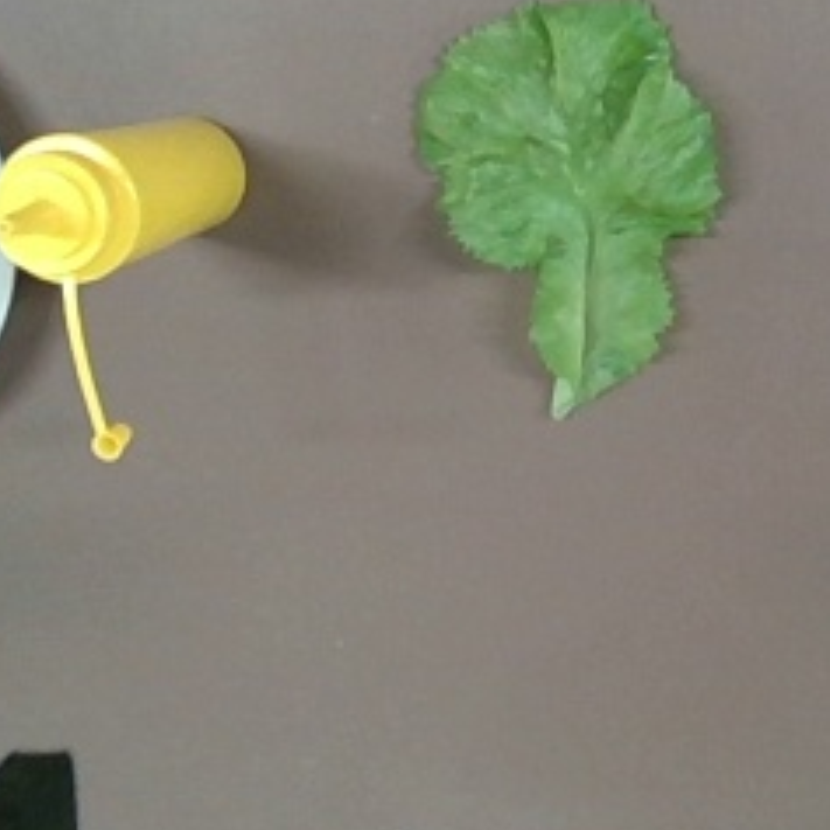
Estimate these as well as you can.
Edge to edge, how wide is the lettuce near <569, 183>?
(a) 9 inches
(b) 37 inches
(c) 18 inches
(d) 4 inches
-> (d)
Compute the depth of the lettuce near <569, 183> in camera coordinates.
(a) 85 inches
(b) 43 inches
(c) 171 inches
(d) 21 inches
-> (d)
